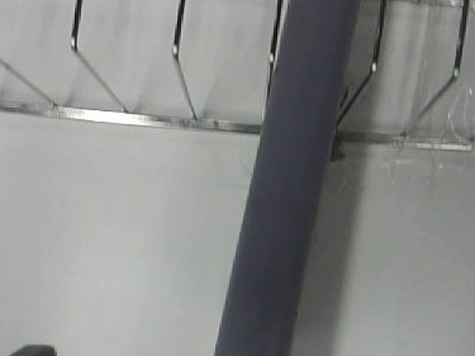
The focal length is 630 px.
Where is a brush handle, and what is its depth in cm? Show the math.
Position in the image: (280, 247)
Opposite edges: (239, 240), (307, 254)
Apparent span = sqrt((307 - 239)^2 + (254 - 240)^2) = 69 px
True span: about 2.7 cm
Depth = focal length * true span / apparent span = 630 * 2.7 / 69 = 24.7 cm
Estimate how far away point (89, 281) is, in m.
0.343
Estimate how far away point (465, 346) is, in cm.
34.2
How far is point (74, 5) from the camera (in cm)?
34.7
